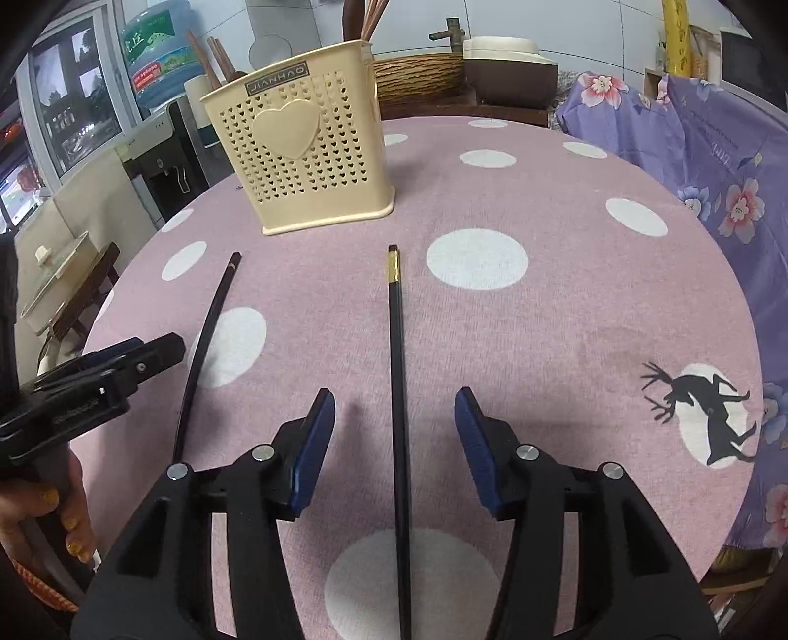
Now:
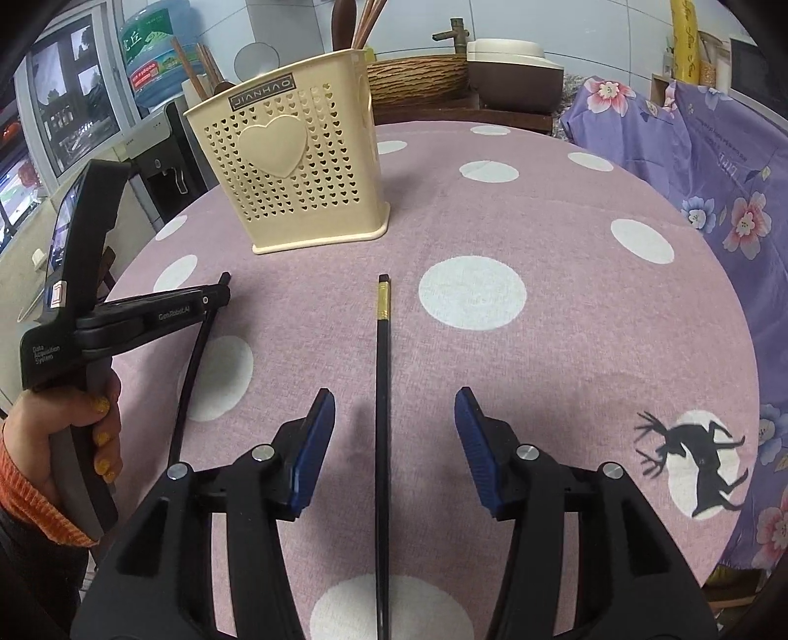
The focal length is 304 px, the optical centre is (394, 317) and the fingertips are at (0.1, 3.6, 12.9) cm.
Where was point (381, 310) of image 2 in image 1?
[392, 275]
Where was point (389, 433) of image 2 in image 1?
[404, 383]
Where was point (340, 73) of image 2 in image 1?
[350, 61]
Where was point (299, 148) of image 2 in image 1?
[311, 131]
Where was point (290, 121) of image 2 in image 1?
[304, 105]
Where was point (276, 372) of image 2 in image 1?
[290, 336]
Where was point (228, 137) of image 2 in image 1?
[243, 121]
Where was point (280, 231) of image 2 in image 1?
[290, 212]
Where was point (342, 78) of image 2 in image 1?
[353, 65]
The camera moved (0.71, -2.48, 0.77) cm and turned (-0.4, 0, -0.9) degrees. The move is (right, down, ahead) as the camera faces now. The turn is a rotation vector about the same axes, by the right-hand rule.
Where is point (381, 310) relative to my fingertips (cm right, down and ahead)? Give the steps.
In image 1: (392, 275)
Lens distortion: small
Without the rotation = (392, 275) rotated by (0.4, 0, 0.9) degrees = (393, 273)
Disparity in y = 273 - 310 = -37 px
Pixels from centre = 273 - 317 = -44 px
Depth = (focal length × move down - pixels from centre × move ahead) / disparity = (304 × (-2.48) - (-44) × 0.77) / (-37) = (-753.92 - (-33.88)) / (-37) = -720.04 / (-37) = 19.5 cm
Right of the camera = (x - centre x) × depth / focal length = (381 - 394) × 19.5 / 304 = -0.8 cm
Down from the camera = (y - centre y) × depth / focal length = (310 - 317) × 19.5 / 304 = -0.4 cm
From the fingertips = (right, down, depth) - fingertips = (-0.8, -0.4, 19.5) - (0.1, 3.6, 12.9) = (-0.9, -4.0, 6.6) cm
Between the fingers? no
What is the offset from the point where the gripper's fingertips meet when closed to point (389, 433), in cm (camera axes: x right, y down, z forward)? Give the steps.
In image 1: (404, 383)
Lens distortion: too large to triangulate
Depth by eye ≈ 14.1 cm
Right of the camera ≈ -0.3 cm
Down from the camera ≈ 5.7 cm
From the fingertips = (right, down, depth) - fingertips = (-0.3, 5.7, 14.1) - (0.1, 3.6, 12.9) = (-0.4, 2.1, 1.2) cm
Between the fingers? no
